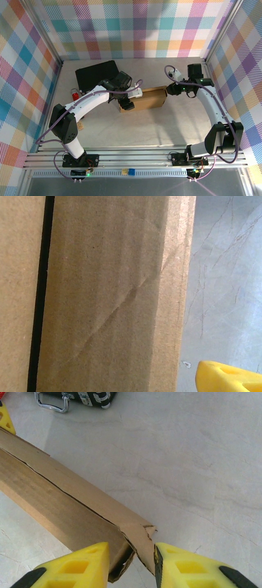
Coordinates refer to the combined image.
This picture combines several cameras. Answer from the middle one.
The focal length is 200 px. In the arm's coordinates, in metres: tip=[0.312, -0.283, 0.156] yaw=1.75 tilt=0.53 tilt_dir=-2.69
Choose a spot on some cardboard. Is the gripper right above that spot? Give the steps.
Cardboard: at (108, 300)
Going straight down, the gripper lands at: (117, 372)
Gap right in the image ~ 0.001 m
Gap up in the image ~ 0.032 m
Image right, in the arm's axes = (cos(yaw), sin(yaw)) = (cos(1.75), sin(1.75)) = (-0.178, 0.984)
Image up, in the arm's axes = (-sin(yaw), cos(yaw)) = (-0.984, -0.178)
Move = gap right * image right + gap up * image up = 0.001 * (-0.178, 0.984) + 0.032 * (-0.984, -0.178) = (-0.032, -0.005) m
New position = tip + move = (0.312, -0.283) + (-0.032, -0.005) = (0.280, -0.288) m
Distance to move = sqrt((-0.032)**2 + (-0.005)**2) = 0.032 m
Lined up (within 0.02 m)? 0.032 >= 0.02, so no
